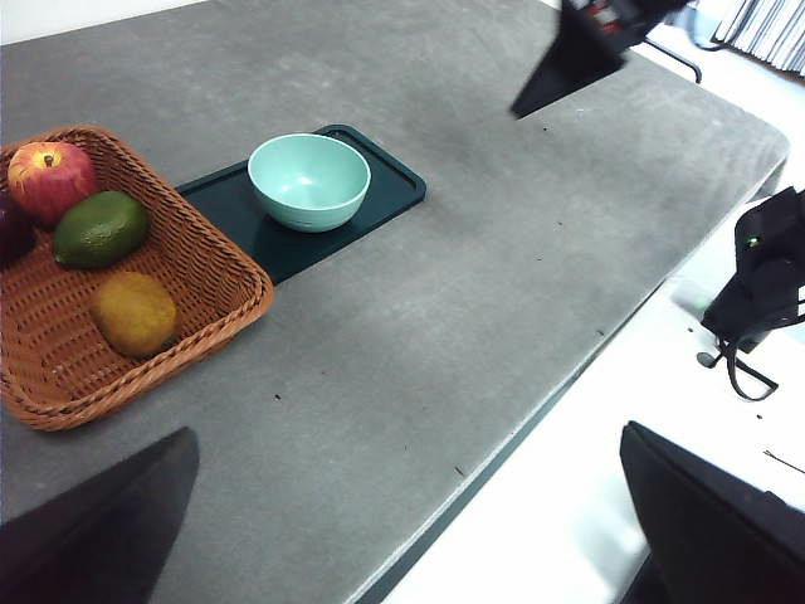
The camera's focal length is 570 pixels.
To reach the brown wicker basket @ (63, 374), does the bowl @ (311, 179) need to go left or right, judging by the image? left
Pretend the robot grabs the bowl @ (311, 179) and brings it to the green fruit @ (105, 227). Does the gripper carry it left or right in the frame? left
Fingers open to 4 inches. Is the red apple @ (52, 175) narrow enough for them? yes
To head to the brown wicker basket @ (63, 374), should the red apple move down or up in the image? down
which way does the bowl @ (311, 179) need to move to get to the red apple? left or right? left
